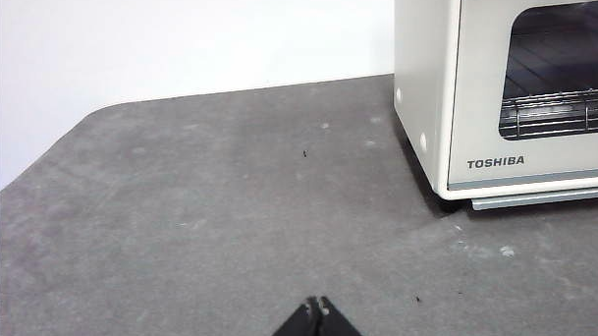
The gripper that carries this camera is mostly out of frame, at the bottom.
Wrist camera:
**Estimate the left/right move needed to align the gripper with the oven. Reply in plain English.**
Looks like 0.125 m to the right.

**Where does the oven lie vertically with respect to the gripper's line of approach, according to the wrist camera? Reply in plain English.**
I'd say 0.061 m up.

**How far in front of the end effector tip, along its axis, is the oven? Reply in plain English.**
0.205 m.

